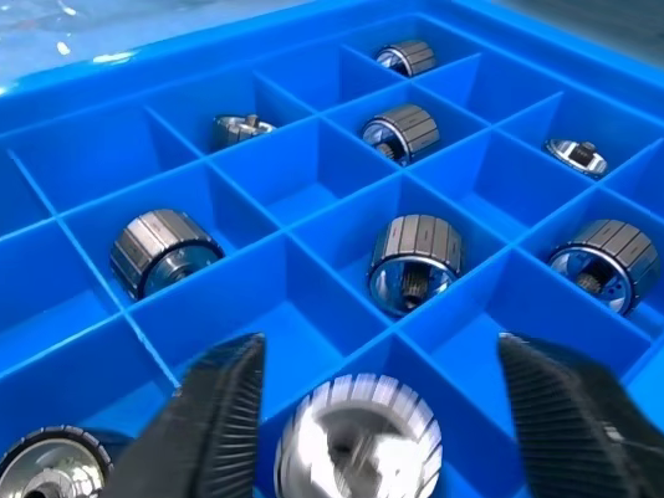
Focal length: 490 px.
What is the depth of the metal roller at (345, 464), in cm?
10.1
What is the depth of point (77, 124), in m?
0.19
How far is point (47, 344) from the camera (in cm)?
16.6
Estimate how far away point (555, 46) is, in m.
0.23
